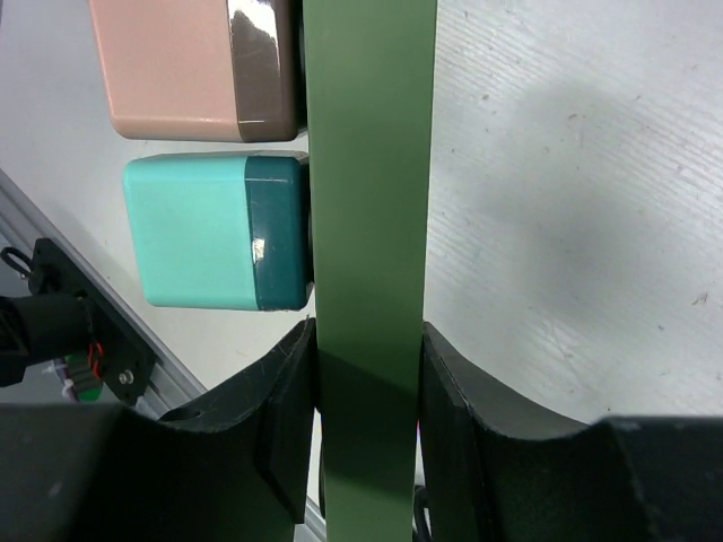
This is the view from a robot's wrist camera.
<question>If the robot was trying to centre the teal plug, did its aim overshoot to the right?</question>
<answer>yes</answer>
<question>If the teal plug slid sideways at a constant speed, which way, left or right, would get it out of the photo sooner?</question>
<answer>left</answer>
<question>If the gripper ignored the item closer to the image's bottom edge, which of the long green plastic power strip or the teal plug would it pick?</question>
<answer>the long green plastic power strip</answer>
